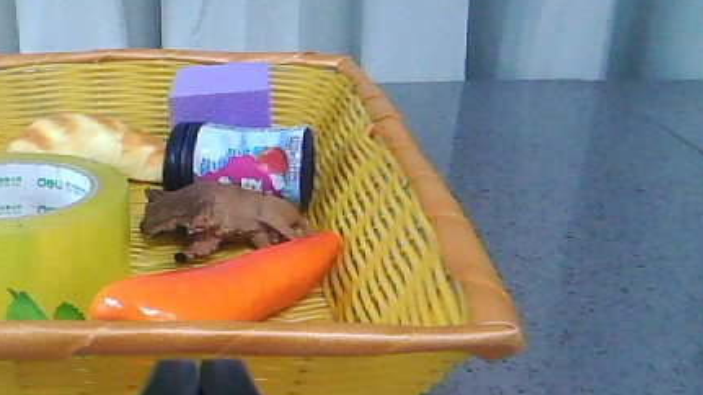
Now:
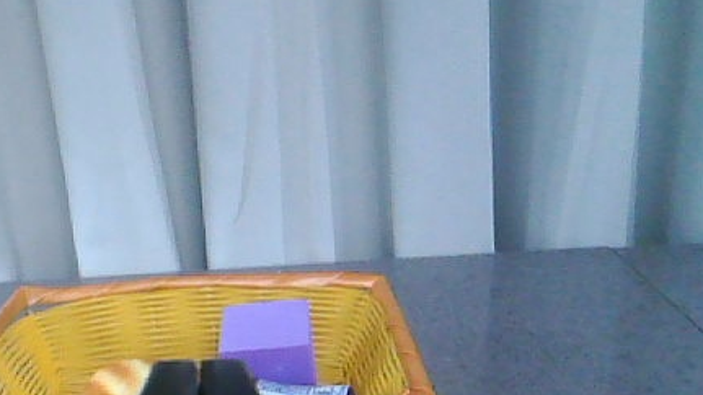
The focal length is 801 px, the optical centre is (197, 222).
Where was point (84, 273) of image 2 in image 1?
hidden
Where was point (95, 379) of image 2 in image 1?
[31, 127]
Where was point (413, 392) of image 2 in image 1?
[377, 123]
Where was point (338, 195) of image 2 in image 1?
[305, 8]
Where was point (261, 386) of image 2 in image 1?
[213, 126]
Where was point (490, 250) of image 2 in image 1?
[460, 77]
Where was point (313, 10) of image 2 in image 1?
out of view
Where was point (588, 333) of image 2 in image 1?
[558, 135]
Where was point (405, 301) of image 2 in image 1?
hidden
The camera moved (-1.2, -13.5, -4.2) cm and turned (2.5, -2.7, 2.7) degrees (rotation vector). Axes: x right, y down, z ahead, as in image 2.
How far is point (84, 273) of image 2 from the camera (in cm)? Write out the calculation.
Match in image 1: hidden, so can't triangulate
Depth ≈ 77.8 cm
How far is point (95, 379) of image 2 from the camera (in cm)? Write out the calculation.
Match in image 1: (31, 127)
Lens distortion: small
Without the rotation = (31, 127) rotated by (-2.5, 2.7, -2.7) degrees = (67, 170)
Parallax in y = 170 - 379 = -209 px
Pixels from centre = 170 - 222 = -52 px
Depth = (focal length · move down - pixels from centre · move ahead) / parallax = (801 · (-13.5) - (-52) · (-4.2)) / (-209) = (-10813.5 - 218.4) / (-209) = -11031.9 / (-209) = 52.8 cm
